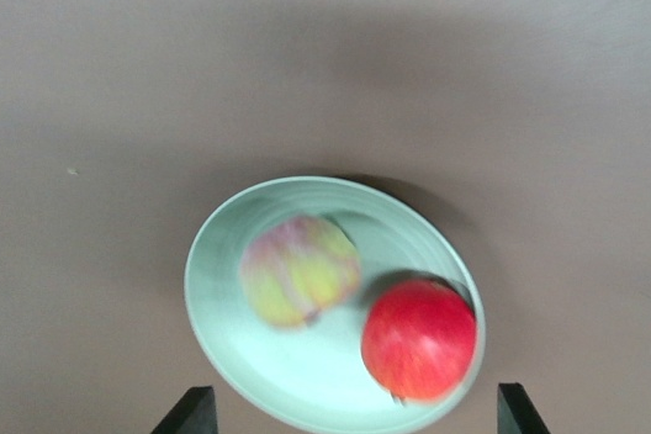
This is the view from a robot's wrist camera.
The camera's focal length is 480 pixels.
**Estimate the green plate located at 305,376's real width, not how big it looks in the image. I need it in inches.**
Approximately 8.6 in.

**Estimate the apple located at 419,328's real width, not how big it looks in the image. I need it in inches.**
Approximately 3.0 in.

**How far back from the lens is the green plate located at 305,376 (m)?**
Approximately 0.397 m.

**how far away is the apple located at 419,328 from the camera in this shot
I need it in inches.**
Approximately 11.6 in.

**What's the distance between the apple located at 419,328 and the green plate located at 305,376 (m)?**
Approximately 0.150 m.

